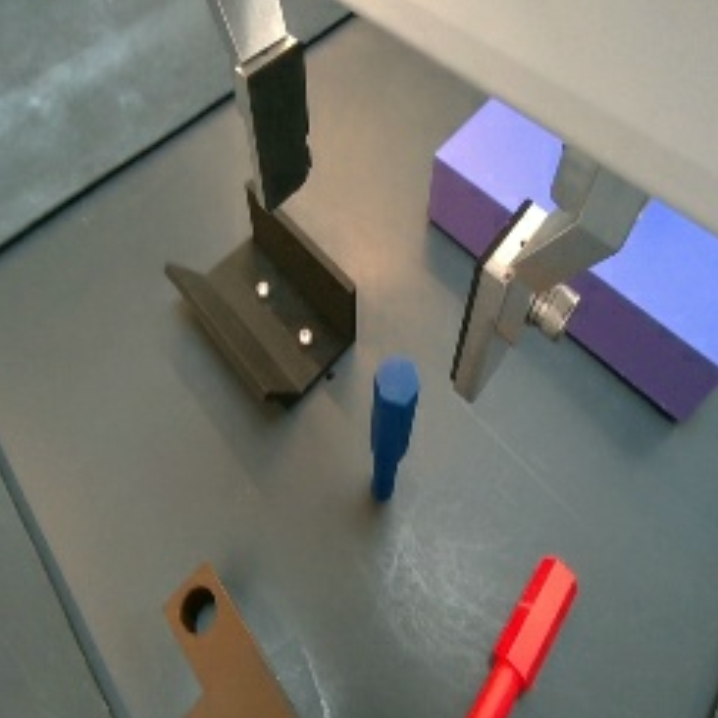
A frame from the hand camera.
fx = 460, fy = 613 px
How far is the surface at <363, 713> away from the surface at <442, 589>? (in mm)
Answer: About 71mm.
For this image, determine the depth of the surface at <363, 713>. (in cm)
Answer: About 25cm.
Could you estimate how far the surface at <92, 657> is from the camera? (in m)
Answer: About 0.26m.
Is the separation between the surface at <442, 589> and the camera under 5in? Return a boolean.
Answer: False
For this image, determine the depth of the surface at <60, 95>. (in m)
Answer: About 0.41m.
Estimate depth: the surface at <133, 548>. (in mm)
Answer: About 289mm.
